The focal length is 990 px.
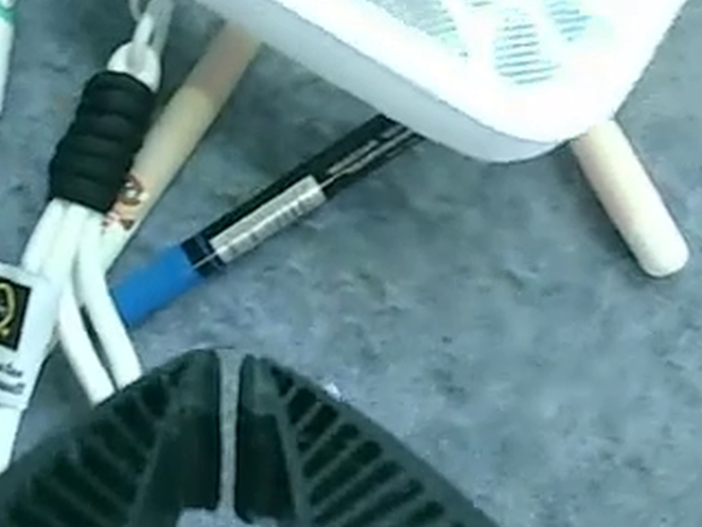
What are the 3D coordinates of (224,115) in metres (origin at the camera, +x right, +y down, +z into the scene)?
(-0.031, -0.036, 0.238)

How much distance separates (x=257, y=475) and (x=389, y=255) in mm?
126

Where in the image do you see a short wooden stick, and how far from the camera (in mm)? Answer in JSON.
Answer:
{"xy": [630, 198], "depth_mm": 236}

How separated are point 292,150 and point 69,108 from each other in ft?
0.182

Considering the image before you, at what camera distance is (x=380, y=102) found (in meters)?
0.205

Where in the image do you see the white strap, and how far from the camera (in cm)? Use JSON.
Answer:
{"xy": [71, 301], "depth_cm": 21.4}

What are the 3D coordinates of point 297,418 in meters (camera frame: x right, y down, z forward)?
(-0.006, 0.018, 0.117)

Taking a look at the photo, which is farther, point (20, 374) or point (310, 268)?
point (310, 268)

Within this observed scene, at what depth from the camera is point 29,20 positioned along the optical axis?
0.236 meters

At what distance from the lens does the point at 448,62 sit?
198 mm

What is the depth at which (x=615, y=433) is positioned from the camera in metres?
0.237

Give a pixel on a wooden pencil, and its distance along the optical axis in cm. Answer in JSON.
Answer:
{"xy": [194, 124], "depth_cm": 23.0}

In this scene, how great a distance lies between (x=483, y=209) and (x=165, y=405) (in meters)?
0.138

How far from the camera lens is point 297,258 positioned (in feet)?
0.776

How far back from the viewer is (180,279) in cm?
22.7

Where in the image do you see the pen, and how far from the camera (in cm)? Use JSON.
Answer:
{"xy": [268, 216], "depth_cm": 22.6}

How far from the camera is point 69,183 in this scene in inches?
8.25

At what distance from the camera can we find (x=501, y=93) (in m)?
0.197

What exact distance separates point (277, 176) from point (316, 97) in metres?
0.022

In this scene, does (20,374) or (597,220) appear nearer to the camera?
(20,374)
